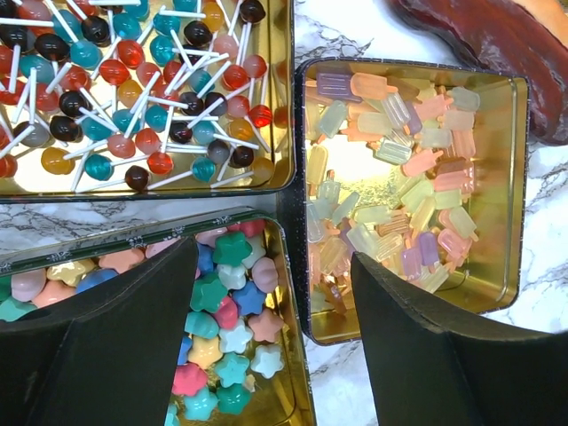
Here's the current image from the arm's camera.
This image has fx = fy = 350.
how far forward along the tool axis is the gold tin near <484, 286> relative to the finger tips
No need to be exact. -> Approximately 56 millimetres.
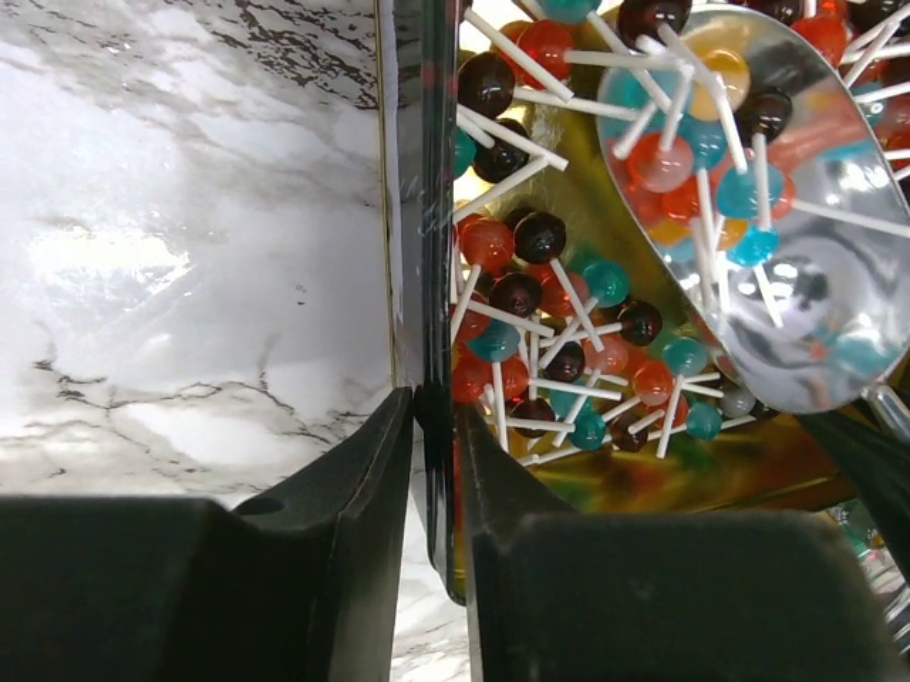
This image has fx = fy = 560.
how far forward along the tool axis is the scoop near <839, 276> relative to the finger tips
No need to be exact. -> Approximately 28 millimetres.
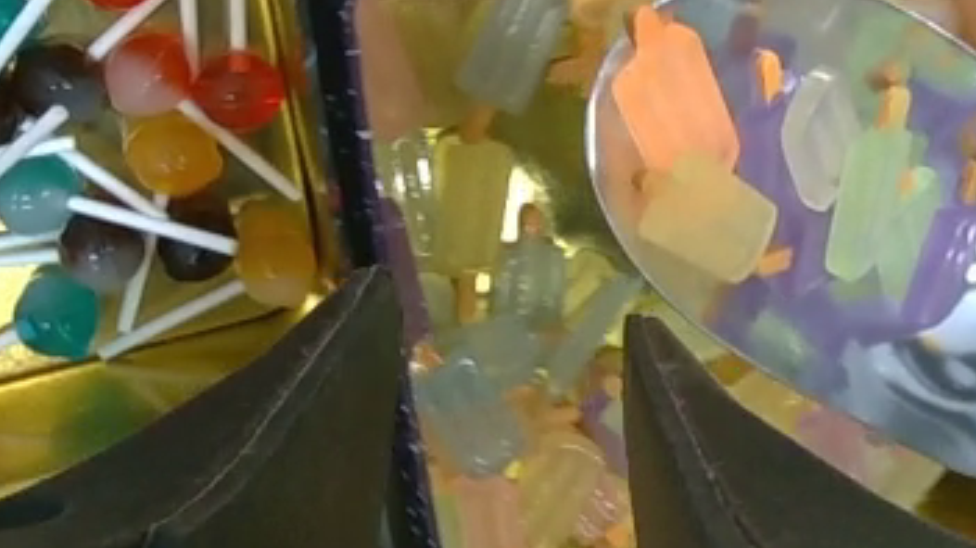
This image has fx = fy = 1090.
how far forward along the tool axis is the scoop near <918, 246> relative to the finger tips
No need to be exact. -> Approximately 28 millimetres.
